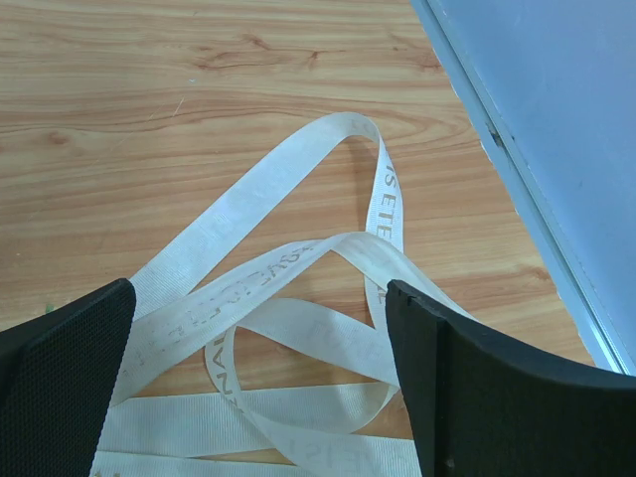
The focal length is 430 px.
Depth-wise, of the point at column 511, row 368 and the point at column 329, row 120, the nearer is the point at column 511, row 368.
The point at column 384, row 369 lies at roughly eighteen centimetres from the camera.
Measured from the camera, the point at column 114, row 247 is nineteen centimetres away.
